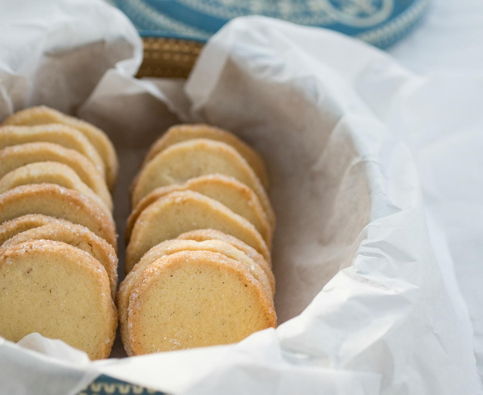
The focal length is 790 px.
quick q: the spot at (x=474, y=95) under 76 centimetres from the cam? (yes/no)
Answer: Yes.
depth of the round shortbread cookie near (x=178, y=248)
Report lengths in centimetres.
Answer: 27.8 centimetres.
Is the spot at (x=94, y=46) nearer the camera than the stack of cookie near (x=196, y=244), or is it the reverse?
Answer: The stack of cookie near (x=196, y=244).
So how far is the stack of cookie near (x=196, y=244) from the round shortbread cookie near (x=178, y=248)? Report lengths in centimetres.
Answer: 0.7 centimetres.
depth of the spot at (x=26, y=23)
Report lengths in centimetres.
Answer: 32.3 centimetres.
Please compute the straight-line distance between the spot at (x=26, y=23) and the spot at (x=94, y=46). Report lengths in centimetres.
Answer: 3.3 centimetres.
